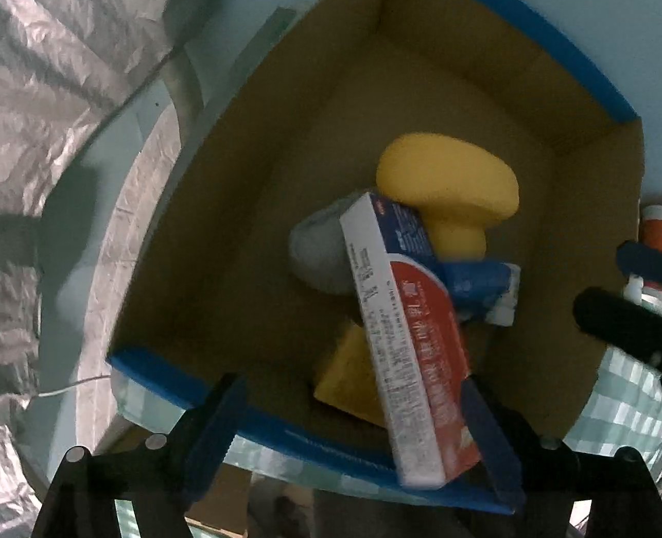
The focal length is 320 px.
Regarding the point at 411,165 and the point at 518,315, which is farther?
the point at 518,315

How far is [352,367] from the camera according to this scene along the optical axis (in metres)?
0.17

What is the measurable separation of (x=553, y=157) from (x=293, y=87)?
24.9 cm

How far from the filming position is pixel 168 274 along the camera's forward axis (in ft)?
0.44

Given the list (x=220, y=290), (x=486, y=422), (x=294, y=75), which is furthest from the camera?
(x=220, y=290)

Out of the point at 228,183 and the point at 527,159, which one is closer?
the point at 228,183

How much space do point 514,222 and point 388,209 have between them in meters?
0.15

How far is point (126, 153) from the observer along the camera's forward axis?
40.7 cm

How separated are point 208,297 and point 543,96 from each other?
31.7 cm

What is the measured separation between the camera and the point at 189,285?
6.80 inches

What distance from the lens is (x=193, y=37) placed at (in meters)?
0.24

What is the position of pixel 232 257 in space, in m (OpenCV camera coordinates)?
(-0.068, -0.008, 0.212)

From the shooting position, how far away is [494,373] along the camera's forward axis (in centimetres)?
20.8

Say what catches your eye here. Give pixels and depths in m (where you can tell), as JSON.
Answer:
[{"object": "red-and-blue cream carton", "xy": [405, 346]}, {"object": "cardboard box", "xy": [261, 232], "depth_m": 0.216}]

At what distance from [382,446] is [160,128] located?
554 mm

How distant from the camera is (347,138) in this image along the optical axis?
22.3cm

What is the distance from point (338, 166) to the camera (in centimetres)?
22.2

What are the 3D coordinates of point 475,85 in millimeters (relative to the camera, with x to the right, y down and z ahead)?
(129, -171, 234)
